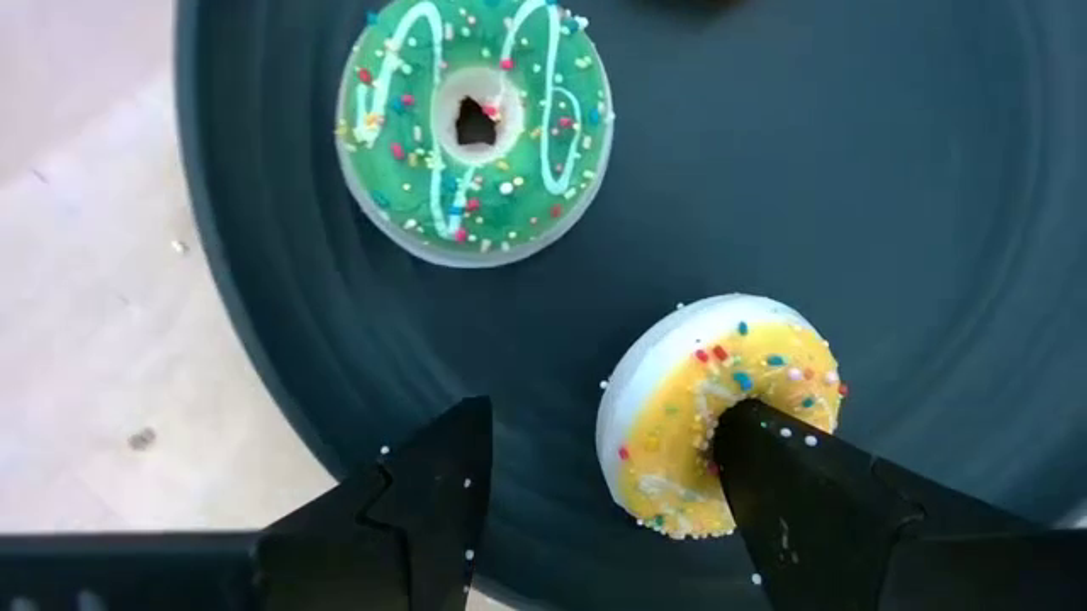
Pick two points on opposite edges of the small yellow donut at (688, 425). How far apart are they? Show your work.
Actual size ≈ 4.7 cm
Opposite edges: (617, 503), (802, 318)
Apparent size = √((802 - 617)² + (503 - 318)²) = 262 px
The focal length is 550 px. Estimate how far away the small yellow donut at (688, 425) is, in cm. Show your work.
Depth = focal length × actual size / apparent size = 550 × 4.7 / 262 = 9.9 cm
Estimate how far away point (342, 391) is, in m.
0.096
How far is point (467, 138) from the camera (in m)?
0.096
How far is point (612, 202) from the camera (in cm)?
11.3
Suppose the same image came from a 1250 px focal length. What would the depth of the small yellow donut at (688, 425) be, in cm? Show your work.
Depth = focal length × actual size / apparent size = 1250 × 4.7 / 262 = 22.4 cm
